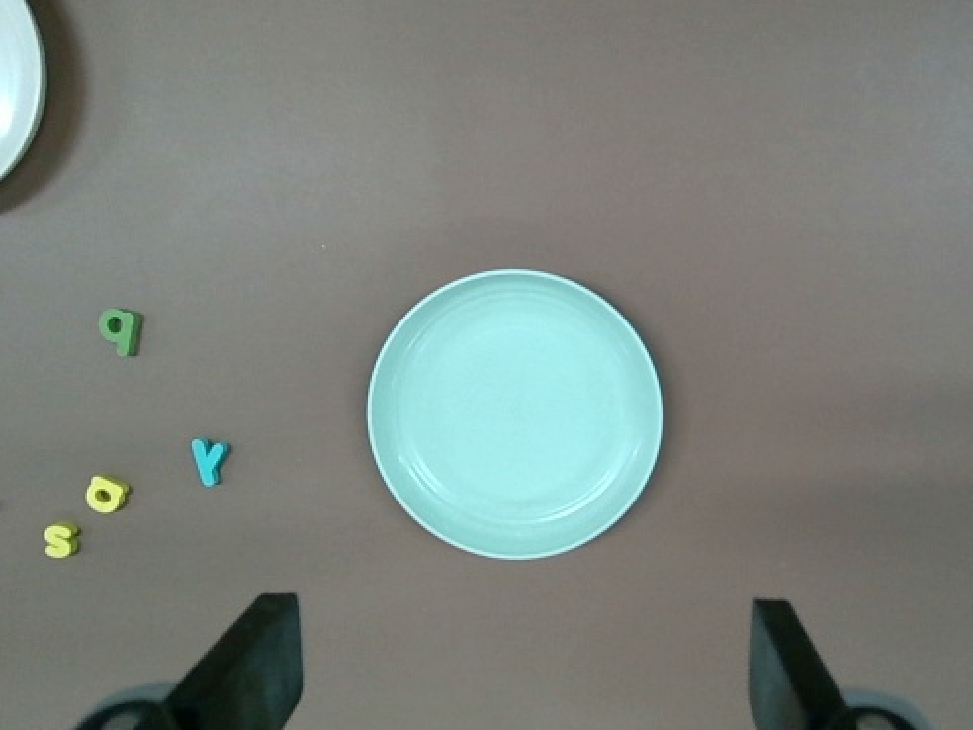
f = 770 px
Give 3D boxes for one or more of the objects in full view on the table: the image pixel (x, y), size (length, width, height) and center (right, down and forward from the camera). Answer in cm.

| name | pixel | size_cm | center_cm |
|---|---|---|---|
| turquoise plate | [513, 414] | [19.5, 19.5, 2.0] | [2.1, 3.5, 53.4] |

